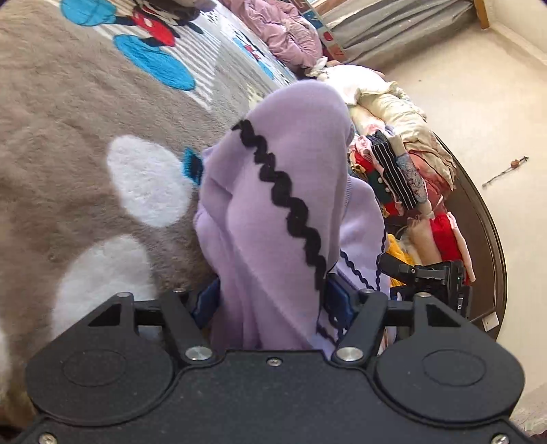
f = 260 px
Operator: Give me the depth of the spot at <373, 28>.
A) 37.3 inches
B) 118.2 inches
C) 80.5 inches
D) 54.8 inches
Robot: D
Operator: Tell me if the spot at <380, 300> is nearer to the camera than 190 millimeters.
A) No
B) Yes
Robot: B
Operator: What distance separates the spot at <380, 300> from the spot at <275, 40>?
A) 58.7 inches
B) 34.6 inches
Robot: A
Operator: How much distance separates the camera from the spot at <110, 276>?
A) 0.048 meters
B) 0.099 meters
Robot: B
